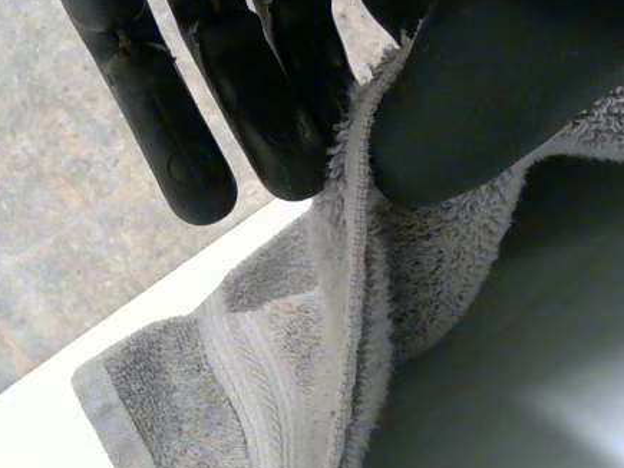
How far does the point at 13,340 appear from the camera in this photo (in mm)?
713

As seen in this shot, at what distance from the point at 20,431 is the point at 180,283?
224 millimetres

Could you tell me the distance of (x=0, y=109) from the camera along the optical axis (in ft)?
2.180

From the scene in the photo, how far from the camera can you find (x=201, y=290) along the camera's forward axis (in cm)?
64.7

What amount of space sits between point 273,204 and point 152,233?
155 mm

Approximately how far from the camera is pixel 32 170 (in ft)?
2.246

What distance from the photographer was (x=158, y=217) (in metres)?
0.729

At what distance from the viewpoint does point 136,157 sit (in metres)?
0.710

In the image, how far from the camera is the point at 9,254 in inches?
27.36

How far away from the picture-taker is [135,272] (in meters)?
0.734

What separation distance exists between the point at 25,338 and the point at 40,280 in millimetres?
73

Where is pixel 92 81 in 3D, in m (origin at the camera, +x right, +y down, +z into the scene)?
(-0.259, -0.182, 0.682)

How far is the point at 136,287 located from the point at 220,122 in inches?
9.21

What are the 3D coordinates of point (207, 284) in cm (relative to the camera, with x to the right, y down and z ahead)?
(-11.7, 5.7, 65.3)
